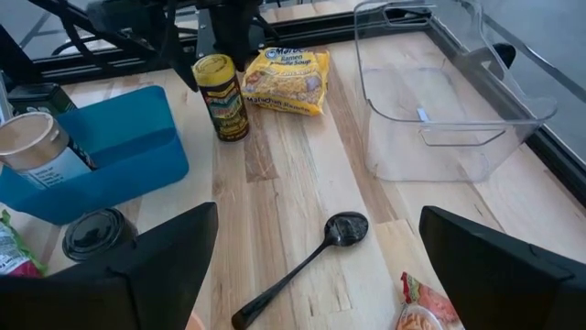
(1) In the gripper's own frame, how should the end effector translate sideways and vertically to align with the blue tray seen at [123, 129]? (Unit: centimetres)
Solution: 25.6 cm to the left; 4.4 cm down
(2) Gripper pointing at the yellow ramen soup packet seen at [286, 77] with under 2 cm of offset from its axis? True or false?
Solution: False
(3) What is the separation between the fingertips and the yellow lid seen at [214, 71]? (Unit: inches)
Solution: About 10.9 in
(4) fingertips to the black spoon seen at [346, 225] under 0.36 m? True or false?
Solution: True
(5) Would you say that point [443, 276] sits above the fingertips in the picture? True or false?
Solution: False
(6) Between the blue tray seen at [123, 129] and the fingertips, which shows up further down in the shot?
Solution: The fingertips
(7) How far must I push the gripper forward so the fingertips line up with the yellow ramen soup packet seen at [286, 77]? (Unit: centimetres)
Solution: About 35.4 cm
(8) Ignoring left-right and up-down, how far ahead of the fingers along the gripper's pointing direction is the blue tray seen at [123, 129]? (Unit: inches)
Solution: About 12.7 in
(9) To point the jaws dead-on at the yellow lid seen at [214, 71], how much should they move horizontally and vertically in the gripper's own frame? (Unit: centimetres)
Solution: 10.0 cm to the left; 3.8 cm up
